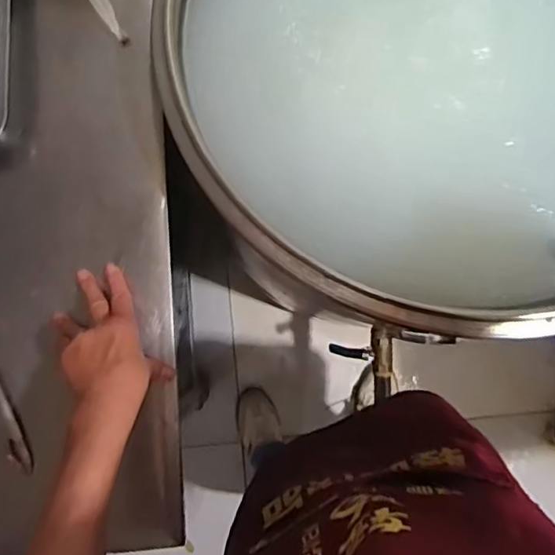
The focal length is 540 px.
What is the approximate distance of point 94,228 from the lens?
0.578 metres

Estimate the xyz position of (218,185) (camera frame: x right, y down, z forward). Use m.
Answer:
(-0.054, -0.085, 0.475)

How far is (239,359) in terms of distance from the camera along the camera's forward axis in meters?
1.283

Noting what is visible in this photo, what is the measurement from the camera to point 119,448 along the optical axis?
43.4 cm

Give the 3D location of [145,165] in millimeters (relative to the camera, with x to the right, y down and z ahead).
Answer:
(-149, -127, 579)

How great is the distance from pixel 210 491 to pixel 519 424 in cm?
68.6

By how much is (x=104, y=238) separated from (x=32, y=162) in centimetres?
12.7

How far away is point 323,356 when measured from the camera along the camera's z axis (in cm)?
128.4

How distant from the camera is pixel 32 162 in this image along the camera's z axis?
0.586m

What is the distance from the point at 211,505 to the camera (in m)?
1.223

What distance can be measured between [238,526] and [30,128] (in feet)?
1.779

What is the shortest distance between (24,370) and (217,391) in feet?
2.410

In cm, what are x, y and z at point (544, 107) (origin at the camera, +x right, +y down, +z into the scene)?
(28.3, -18.4, 56.0)

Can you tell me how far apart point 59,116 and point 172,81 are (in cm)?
19.5

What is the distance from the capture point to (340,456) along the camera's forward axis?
2.636 ft

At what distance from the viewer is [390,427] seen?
816 millimetres

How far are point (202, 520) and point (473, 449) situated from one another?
76.4 centimetres

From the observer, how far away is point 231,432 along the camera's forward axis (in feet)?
4.132
